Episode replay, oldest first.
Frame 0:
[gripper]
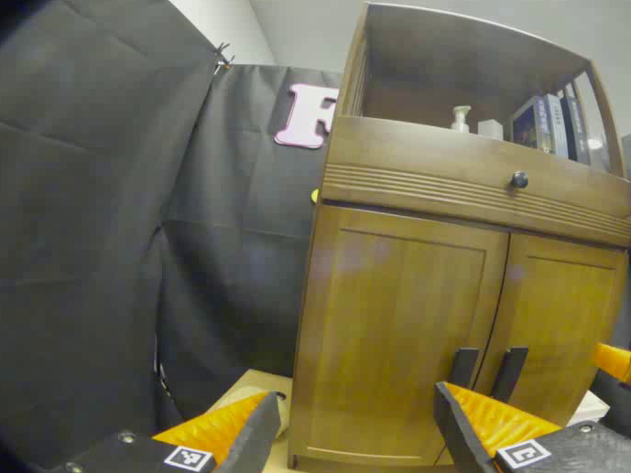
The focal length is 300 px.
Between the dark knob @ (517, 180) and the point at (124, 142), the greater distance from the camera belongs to the point at (124, 142).
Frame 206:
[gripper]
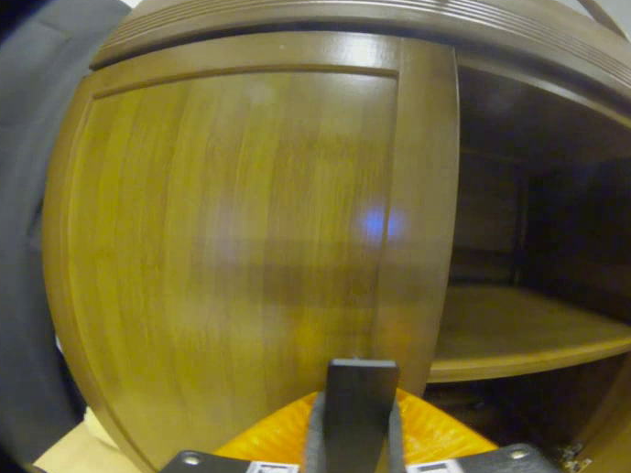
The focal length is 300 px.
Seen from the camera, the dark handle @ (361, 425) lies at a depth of 0.094 metres.
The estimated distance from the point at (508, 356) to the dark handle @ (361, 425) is 0.126 metres.
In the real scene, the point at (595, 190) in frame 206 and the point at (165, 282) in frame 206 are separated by 0.475 metres, point to point.
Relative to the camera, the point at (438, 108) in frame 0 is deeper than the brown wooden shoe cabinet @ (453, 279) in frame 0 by 0.305 metres.
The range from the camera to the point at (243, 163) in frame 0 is 1.044 metres.
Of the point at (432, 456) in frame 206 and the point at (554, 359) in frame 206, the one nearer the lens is the point at (432, 456) in frame 206.
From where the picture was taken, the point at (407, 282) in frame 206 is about 0.132 metres away.
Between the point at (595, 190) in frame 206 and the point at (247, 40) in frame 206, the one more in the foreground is the point at (247, 40) in frame 206.
